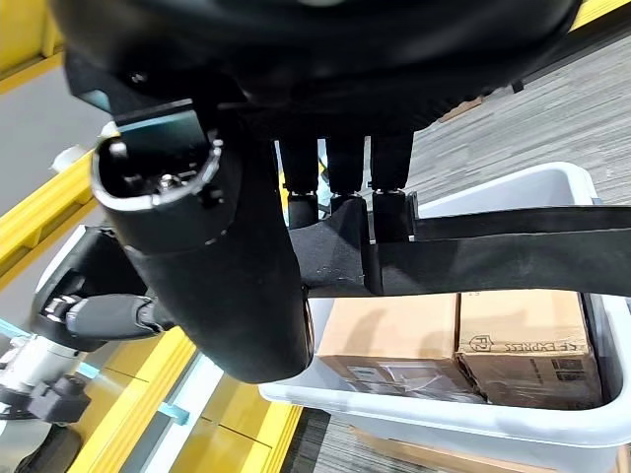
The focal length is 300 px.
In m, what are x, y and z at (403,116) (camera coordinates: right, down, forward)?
(0.020, -0.028, 0.066)

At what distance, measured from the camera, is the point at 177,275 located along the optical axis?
0.060m

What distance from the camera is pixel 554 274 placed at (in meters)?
0.103

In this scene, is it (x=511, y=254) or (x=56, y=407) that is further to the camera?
(x=56, y=407)

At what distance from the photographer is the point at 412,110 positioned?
6.3 centimetres

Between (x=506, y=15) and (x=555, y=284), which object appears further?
(x=555, y=284)

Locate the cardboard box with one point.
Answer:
(527, 345)

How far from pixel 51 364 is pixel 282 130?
32.4 cm

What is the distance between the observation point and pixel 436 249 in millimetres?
106

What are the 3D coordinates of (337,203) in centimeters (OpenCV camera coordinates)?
(0.9, -1.6, 11.8)

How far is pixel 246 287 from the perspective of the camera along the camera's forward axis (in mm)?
66

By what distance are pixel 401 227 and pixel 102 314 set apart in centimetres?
26.0

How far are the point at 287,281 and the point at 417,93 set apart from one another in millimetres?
50

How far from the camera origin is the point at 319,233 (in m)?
0.101

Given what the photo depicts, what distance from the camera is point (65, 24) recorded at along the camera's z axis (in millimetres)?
40

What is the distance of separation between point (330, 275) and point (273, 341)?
0.028m

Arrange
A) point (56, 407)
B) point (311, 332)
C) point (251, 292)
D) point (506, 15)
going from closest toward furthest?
point (506, 15) < point (251, 292) < point (311, 332) < point (56, 407)

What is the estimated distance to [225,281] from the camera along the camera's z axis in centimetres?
6.3
